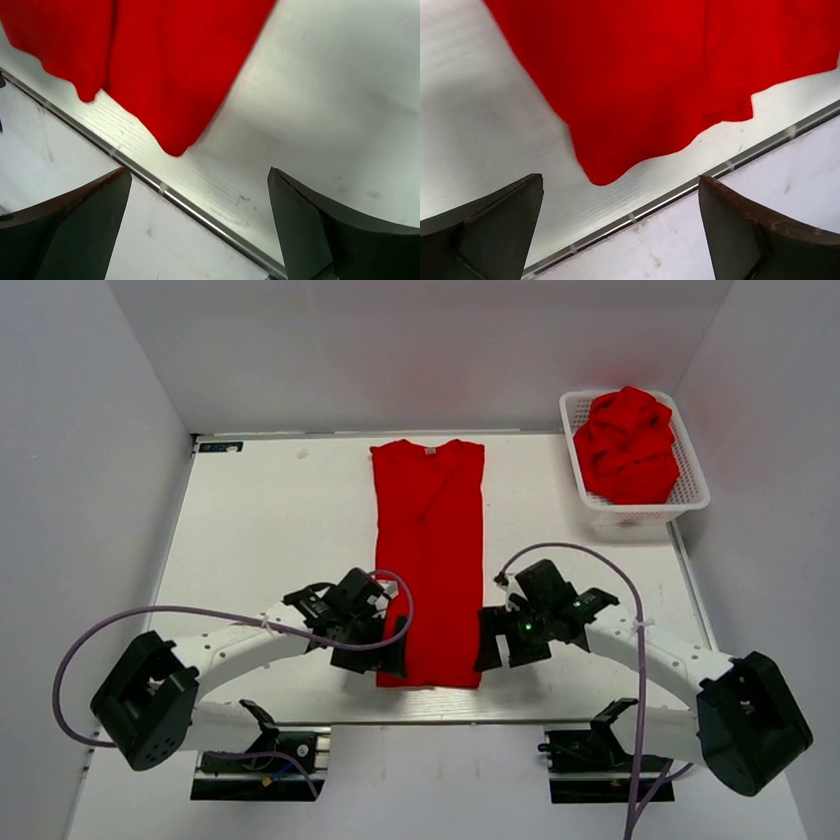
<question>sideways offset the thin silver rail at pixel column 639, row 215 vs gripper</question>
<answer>Roughly 1.3 cm right.</answer>
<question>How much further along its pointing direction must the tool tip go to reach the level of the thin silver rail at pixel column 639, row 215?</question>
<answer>2.3 cm in the pointing direction.</answer>
